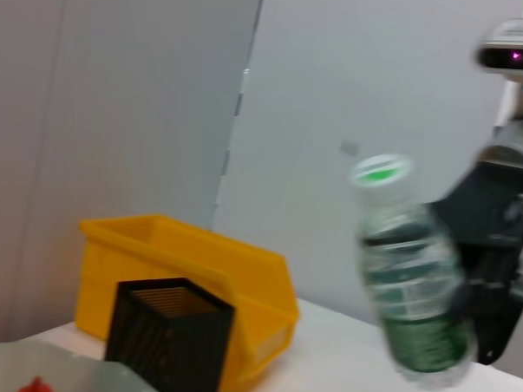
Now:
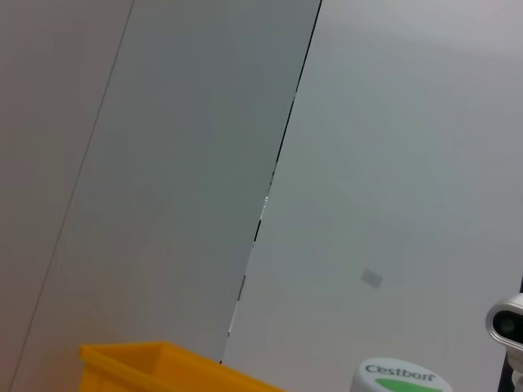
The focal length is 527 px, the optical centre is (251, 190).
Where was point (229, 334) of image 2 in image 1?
[217, 205]
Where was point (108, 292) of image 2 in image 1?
[100, 172]
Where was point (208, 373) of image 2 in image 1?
[199, 239]
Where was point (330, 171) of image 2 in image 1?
[308, 43]
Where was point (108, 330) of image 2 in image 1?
[104, 207]
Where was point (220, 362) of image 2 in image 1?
[210, 230]
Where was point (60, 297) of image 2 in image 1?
[55, 178]
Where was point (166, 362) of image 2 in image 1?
[161, 232]
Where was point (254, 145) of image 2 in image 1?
[230, 20]
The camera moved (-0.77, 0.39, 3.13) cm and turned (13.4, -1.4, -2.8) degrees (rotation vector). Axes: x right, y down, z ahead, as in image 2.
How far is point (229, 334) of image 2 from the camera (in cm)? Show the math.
In image 1: (217, 205)
Lens distortion: small
Without the rotation = (217, 205) rotated by (-13.4, 1.4, 2.8) degrees = (225, 330)
Shift in x = 225 - 229 = -4 px, too small to triangulate
Depth ≈ 85.3 cm
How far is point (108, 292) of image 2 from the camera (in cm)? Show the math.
In image 1: (100, 172)
Lens distortion: small
Without the rotation = (100, 172) rotated by (-13.4, 1.4, 2.8) degrees = (109, 289)
Shift in y = 289 - 292 = -3 px, too small to triangulate
Depth ≈ 58.5 cm
